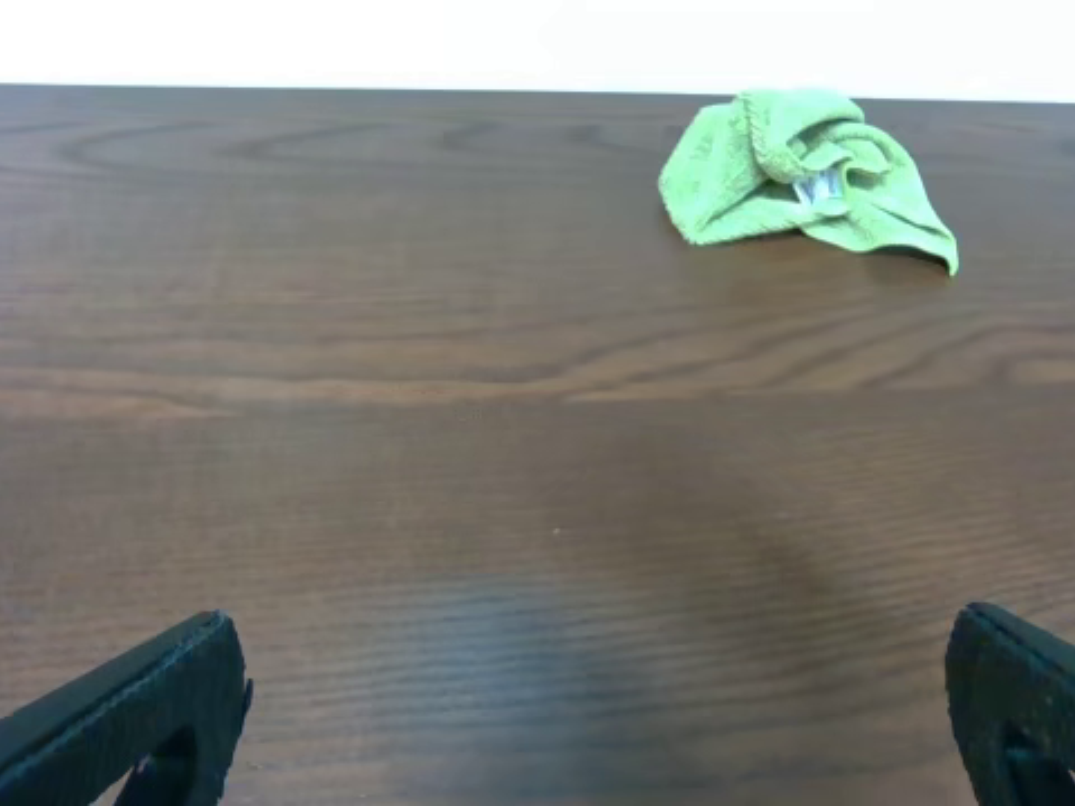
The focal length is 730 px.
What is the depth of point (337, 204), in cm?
43.4
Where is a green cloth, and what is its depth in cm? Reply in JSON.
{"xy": [782, 166], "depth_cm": 39.3}
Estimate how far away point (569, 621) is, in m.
0.251
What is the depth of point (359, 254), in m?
0.399
